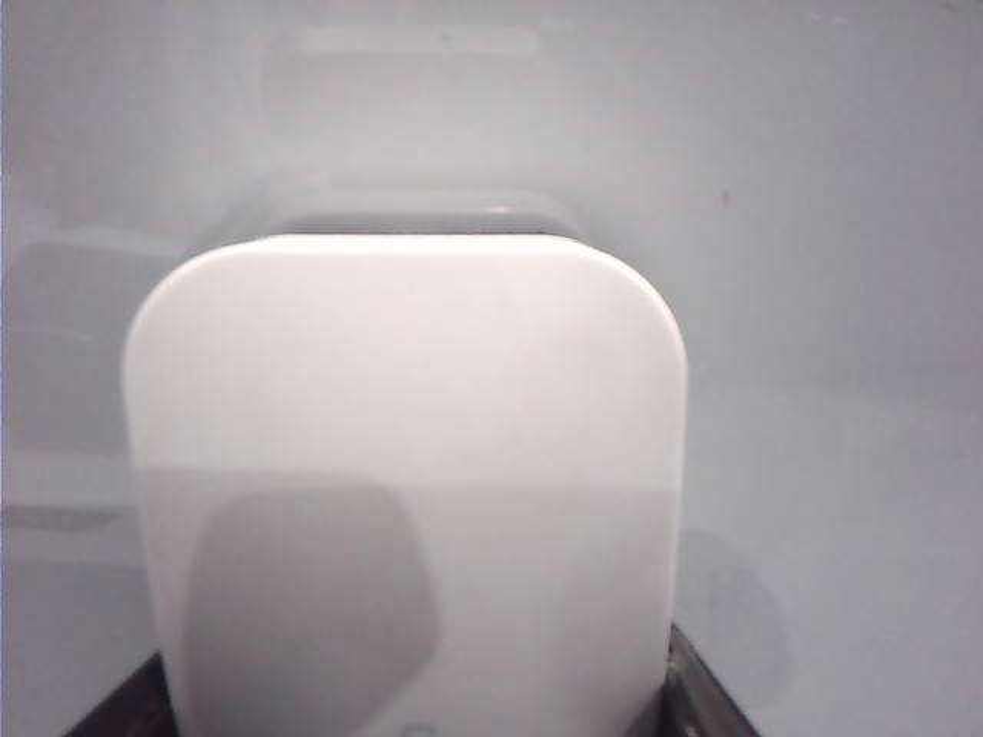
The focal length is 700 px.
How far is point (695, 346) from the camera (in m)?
0.107
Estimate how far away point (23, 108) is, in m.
0.092
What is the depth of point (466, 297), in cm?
6.9
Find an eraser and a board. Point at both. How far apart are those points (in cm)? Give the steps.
Eraser: pixel (409, 478), depth ≈ 7.3 cm
Board: pixel (828, 231), depth ≈ 10.4 cm
Offset in the image plane ≈ 6.6 cm
Depth offset = 10.4 - 7.3 = 3.1 cm
Distance = √(offset in the image plane² + depth offset²) = √(6.6² + 3.1²) = 7.3 cm
